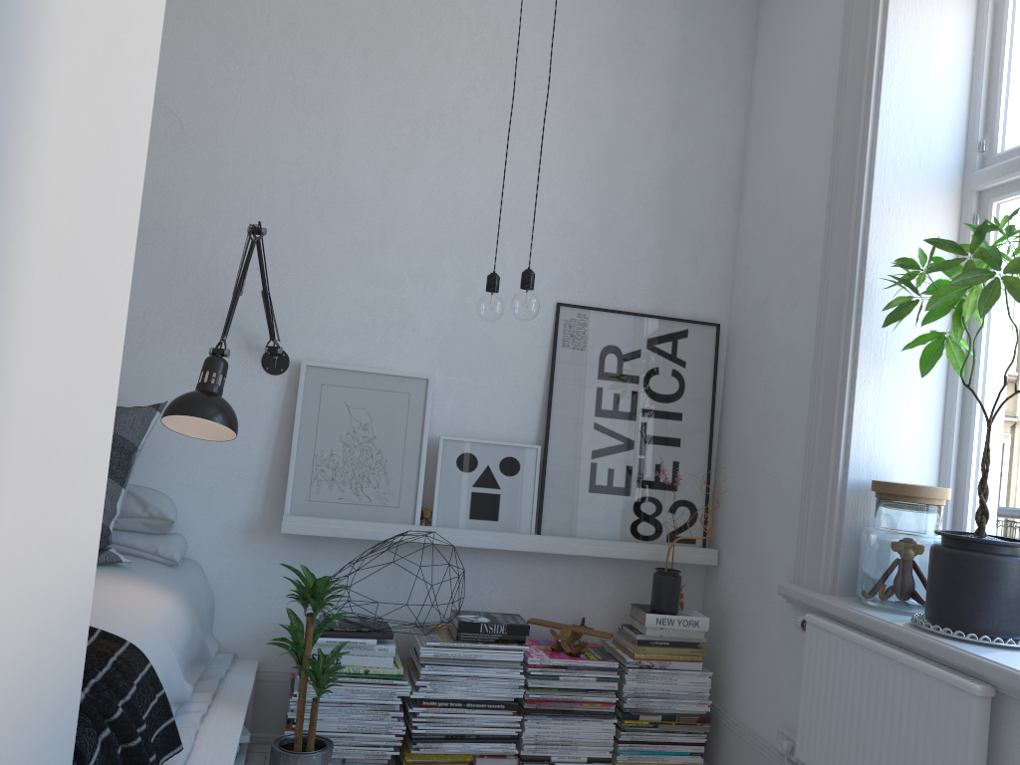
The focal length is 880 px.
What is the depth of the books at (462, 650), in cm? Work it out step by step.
Edges: (412, 640), (526, 646)
Actual size ≈ 37.5 cm
Size in the image = √((526 - 412)² + (646 - 640)²) = 114 px
Distance from the camera = focal length · actual size / size in the image = 880 · 37.5 / 114 = 289.5 cm
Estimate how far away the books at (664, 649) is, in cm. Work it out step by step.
Edges: (613, 642), (703, 655)
Actual size ≈ 31.8 cm
Size in the image = √((703 - 613)² + (655 - 642)²) = 91 px
Distance from the camera = focal length · actual size / size in the image = 880 · 31.8 / 91 = 307.5 cm
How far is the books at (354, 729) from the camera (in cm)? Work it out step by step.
Edges: (316, 728), (404, 728)
Actual size ≈ 28.3 cm
Size in the image = 404 - 316 = 88 px
Distance from the camera = focal length · actual size / size in the image = 880 · 28.3 / 88 = 283.0 cm
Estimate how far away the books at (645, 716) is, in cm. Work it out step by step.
Edges: (615, 712), (677, 721)
Actual size ≈ 21.7 cm
Size in the image = √((677 - 615)² + (721 - 712)²) = 63 px
Distance from the camera = focal length · actual size / size in the image = 880 · 21.7 / 63 = 303.1 cm
